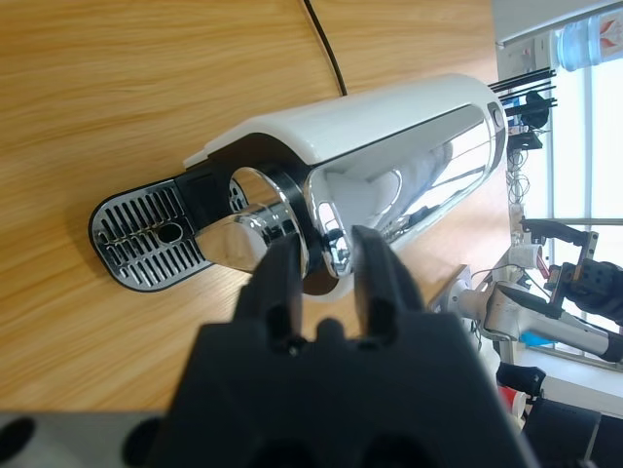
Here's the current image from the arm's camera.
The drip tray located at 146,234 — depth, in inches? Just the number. 9.4
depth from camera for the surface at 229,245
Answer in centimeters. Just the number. 14.0
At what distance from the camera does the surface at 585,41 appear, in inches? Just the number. 52.9
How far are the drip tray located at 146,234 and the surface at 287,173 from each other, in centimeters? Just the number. 17.1
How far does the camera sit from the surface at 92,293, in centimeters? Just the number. 24.0
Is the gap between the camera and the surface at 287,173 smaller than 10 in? Yes
